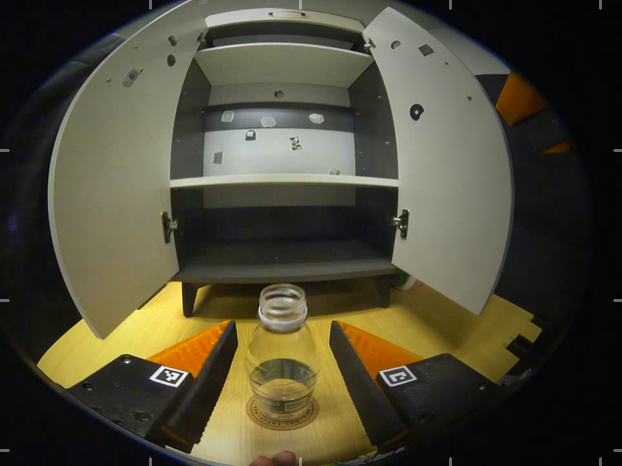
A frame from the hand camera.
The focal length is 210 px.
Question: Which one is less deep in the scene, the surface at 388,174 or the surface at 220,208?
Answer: surface at 388,174

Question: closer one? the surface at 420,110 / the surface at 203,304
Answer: surface at 420,110

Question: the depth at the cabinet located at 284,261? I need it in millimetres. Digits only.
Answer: 448

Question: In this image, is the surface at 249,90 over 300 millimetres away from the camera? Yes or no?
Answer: yes

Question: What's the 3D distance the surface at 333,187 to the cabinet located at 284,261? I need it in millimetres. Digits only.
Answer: 322

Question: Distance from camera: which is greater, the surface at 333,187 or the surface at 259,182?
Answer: surface at 333,187

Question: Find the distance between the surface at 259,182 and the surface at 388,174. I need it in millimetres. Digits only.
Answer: 312

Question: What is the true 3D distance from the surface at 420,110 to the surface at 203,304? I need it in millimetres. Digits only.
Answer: 684

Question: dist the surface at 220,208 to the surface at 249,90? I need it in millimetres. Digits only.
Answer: 489

